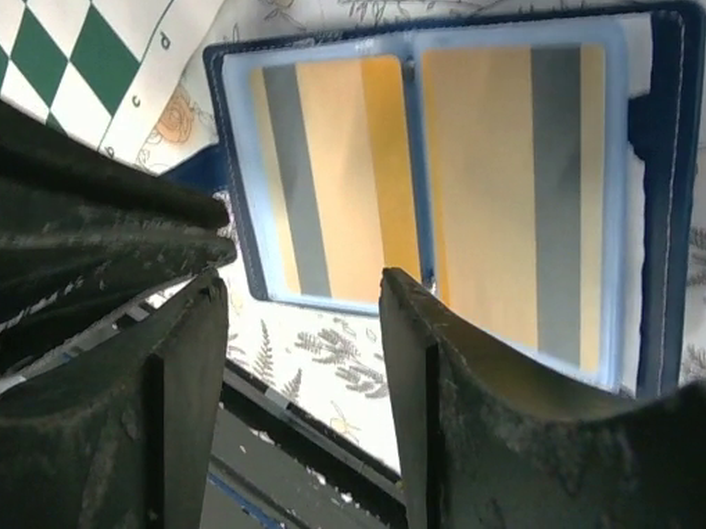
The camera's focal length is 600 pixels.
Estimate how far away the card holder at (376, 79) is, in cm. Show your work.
Physical size ≈ 16.7 cm
Opposite edges: (187, 161), (689, 200)
Apparent size = sqrt((689 - 187)^2 + (200 - 161)^2) = 504 px
Depth = focal length * physical size / apparent size = 600 * 16.7 / 504 = 19.9 cm
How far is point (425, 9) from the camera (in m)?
0.179
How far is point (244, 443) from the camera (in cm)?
31.5
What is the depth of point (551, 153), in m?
0.150
